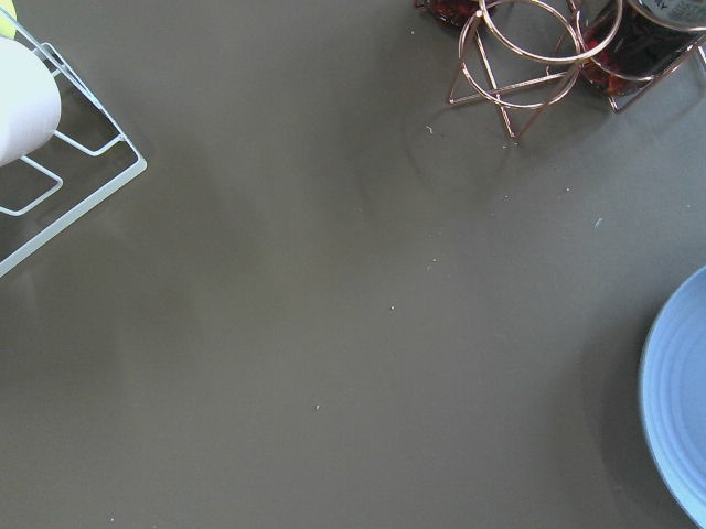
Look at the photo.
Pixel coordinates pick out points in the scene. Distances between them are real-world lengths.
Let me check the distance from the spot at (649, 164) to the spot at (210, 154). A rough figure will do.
Approximately 35 cm
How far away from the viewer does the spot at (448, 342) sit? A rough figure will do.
Approximately 38 cm
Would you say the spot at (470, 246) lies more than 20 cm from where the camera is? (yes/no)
Yes
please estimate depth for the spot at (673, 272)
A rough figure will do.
Approximately 40 cm
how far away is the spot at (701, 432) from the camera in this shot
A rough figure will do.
Approximately 37 cm
